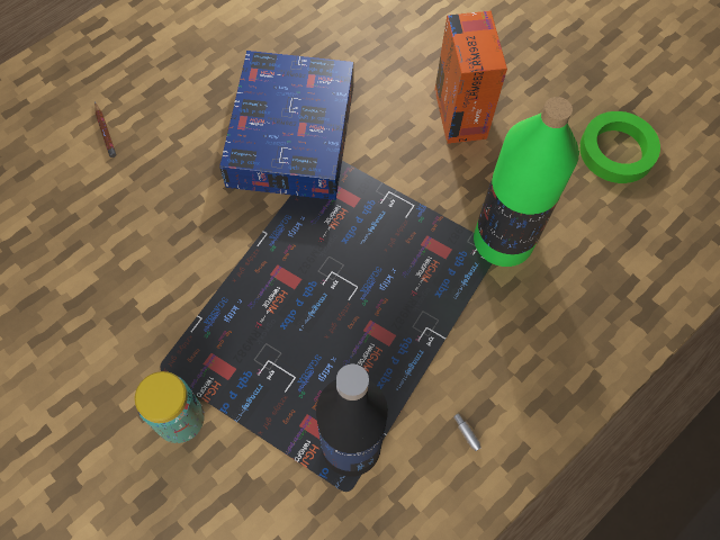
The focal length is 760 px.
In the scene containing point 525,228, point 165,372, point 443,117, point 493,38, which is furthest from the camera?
point 443,117

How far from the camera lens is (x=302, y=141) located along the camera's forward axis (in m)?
1.090

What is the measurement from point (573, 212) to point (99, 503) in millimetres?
760

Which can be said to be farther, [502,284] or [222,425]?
[502,284]

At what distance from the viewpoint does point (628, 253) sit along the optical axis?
1.091 m

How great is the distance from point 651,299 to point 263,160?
0.580 meters

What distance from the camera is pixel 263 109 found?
1112 millimetres

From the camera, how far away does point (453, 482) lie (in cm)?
95.5

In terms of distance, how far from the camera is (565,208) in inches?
44.10

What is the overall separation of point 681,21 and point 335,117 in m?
0.628

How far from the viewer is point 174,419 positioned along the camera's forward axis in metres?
0.881

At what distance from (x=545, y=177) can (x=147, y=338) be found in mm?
561

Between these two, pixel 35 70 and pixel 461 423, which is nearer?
pixel 461 423

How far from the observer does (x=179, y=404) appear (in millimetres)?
871

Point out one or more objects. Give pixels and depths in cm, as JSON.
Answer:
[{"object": "box", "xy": [288, 125], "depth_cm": 110.1}, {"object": "plug", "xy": [467, 433], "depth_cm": 96.7}, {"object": "jar", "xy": [169, 406], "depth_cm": 87.0}]

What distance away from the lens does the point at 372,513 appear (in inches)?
36.91

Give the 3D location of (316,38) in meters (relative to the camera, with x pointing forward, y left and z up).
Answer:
(1.246, 0.071, 0.380)

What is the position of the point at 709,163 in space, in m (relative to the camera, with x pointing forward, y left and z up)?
(1.156, -0.533, 0.162)
